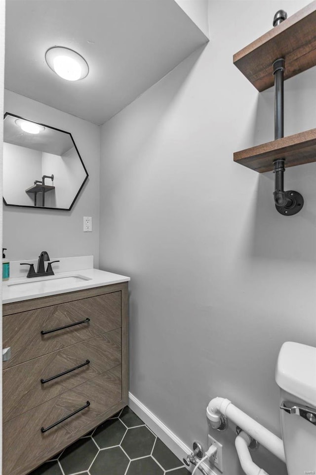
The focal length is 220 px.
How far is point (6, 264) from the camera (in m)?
1.483
